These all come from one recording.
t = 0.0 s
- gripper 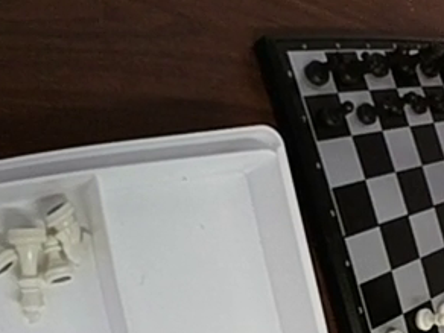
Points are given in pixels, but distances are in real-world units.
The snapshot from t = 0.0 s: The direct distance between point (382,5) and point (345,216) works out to 21.4cm.
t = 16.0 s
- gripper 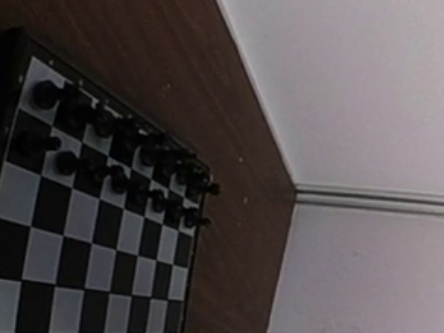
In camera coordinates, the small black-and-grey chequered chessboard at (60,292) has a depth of 31.7cm.
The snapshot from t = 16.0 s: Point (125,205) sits 38.6cm from the camera.
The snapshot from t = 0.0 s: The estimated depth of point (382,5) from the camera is 42.6cm.
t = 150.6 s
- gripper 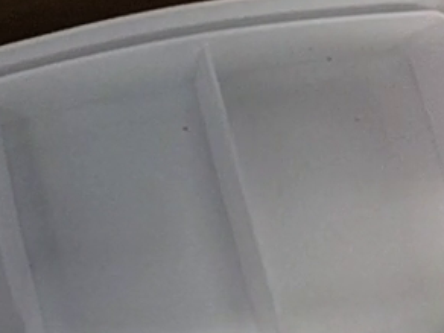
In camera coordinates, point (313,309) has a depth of 19.2cm.
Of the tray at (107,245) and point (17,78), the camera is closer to point (17,78).
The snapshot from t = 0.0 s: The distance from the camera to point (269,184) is 28.8cm.
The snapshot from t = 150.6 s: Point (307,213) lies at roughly 20.0cm from the camera.
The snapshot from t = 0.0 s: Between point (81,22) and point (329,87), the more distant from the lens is point (329,87).
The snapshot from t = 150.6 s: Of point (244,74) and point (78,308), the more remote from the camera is point (244,74).
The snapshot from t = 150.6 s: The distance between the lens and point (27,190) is 18.4cm.
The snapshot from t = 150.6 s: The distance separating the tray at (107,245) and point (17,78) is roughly 6.9cm.
